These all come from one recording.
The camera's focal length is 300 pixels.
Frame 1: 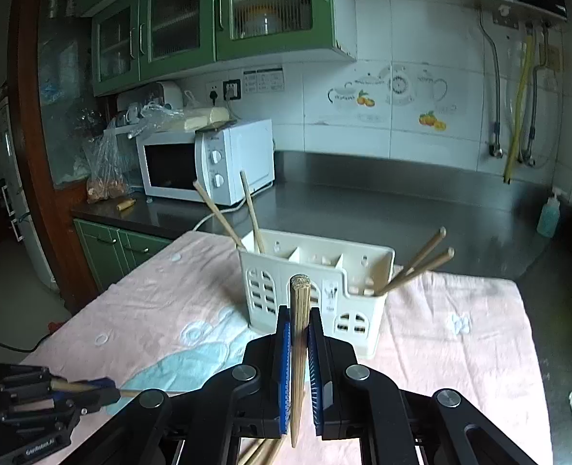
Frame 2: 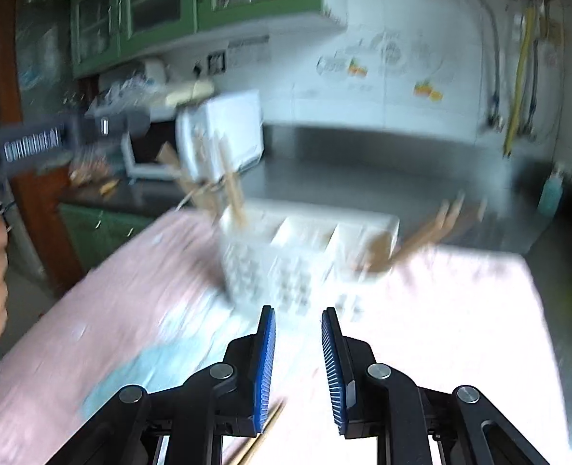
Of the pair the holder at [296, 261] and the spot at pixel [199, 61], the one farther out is the spot at pixel [199, 61].
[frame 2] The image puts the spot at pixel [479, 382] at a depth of 26.3 cm.
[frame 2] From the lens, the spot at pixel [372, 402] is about 6.7 cm away.
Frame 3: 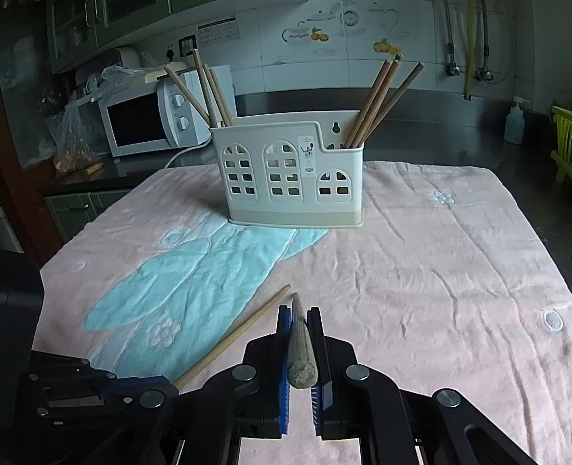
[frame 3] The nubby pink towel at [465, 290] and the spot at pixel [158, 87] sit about 93.9 cm from each other.
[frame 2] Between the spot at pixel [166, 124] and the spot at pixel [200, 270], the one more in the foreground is the spot at pixel [200, 270].
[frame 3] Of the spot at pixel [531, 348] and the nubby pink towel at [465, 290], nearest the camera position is the spot at pixel [531, 348].
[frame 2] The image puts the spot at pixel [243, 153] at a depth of 96.4 cm.
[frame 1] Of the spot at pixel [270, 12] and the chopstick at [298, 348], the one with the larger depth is the spot at pixel [270, 12].
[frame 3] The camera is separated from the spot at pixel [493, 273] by 27.7 cm.
